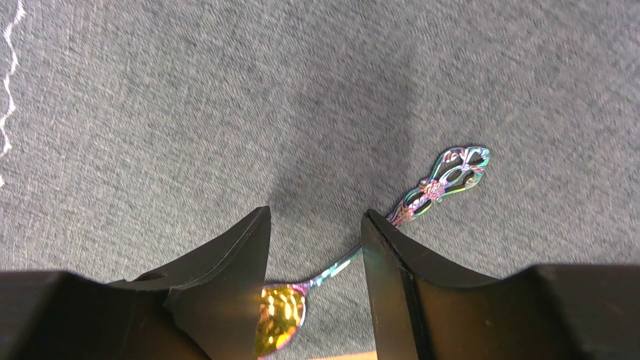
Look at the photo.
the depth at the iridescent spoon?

It's about 17.1 centimetres away.

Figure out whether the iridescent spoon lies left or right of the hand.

Left, no doubt.

